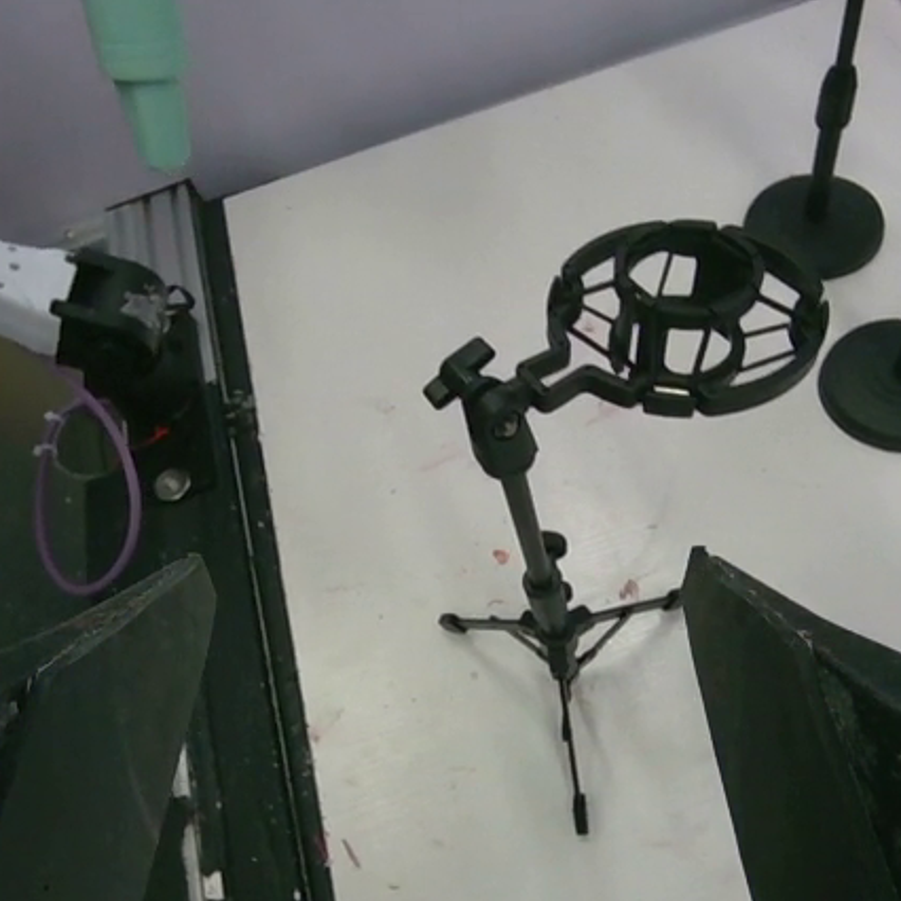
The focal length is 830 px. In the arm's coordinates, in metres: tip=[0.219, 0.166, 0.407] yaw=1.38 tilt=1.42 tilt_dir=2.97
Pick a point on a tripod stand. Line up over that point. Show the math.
Tripod stand: pixel (553, 631)
Where the gripper would land: (591, 848)
Offset right in the image ≈ -0.005 m
Offset up in the image ≈ 0.095 m
Image right, in the arm's axes = (cos(yaw), sin(yaw)) = (cos(1.38), sin(1.38)) = (0.190, 0.982)
Image up, in the arm's axes = (-sin(yaw), cos(yaw)) = (-0.982, 0.190)
Move = offset right · image right + offset up · image up = -0.005 · (0.190, 0.982) + 0.095 · (-0.982, 0.190) = (-0.094, 0.013) m
New position = tip + move = (0.219, 0.166) + (-0.094, 0.013) = (0.125, 0.179) m
Distance to move = √((-0.094)² + 0.013²) = 0.095 m
Lined up to begin with (within 0.02 m)? 0.095 ≥ 0.02, so no
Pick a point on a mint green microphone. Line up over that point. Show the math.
Mint green microphone: pixel (130, 5)
Where the gripper would land: (591, 848)
Offset right in the image ≈ -0.115 m
Offset up in the image ≈ 0.226 m
Image right, in the arm's axes = (cos(yaw), sin(yaw)) = (cos(1.38), sin(1.38)) = (0.190, 0.982)
Image up, in the arm's axes = (-sin(yaw), cos(yaw)) = (-0.982, 0.190)
Move = offset right · image right + offset up · image up = -0.115 · (0.190, 0.982) + 0.226 · (-0.982, 0.190) = (-0.244, -0.070) m
New position = tip + move = (0.219, 0.166) + (-0.244, -0.070) = (-0.025, 0.096) m
Distance to move = √((-0.244)² + (-0.070)²) = 0.254 m
Lined up to begin with (within 0.02 m)? 0.254 ≥ 0.02, so no
